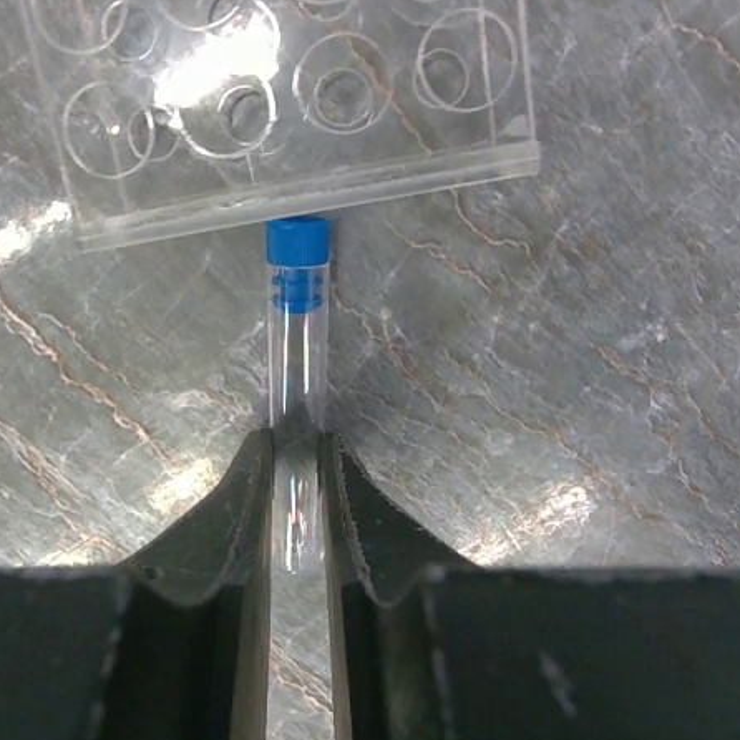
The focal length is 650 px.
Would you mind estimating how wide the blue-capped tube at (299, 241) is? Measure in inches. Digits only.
0.5
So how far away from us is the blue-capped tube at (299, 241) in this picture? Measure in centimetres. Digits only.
13.0
